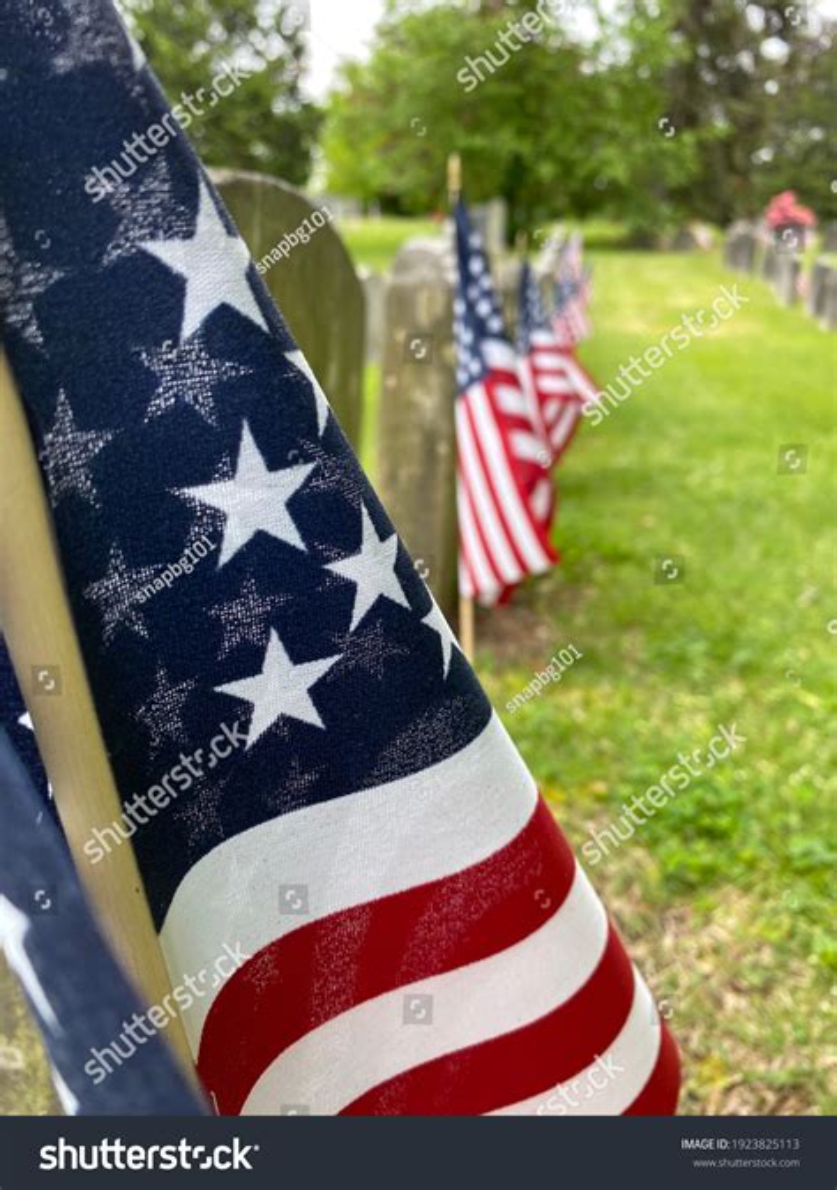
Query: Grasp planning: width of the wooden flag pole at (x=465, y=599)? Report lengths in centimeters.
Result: 1 centimeter
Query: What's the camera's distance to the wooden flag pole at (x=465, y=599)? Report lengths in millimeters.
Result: 2333 millimeters
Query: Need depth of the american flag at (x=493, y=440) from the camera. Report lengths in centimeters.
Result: 228 centimeters
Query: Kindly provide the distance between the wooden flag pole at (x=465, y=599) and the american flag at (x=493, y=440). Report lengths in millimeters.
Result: 206 millimeters
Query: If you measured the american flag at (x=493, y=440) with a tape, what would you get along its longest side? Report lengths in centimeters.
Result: 49 centimeters
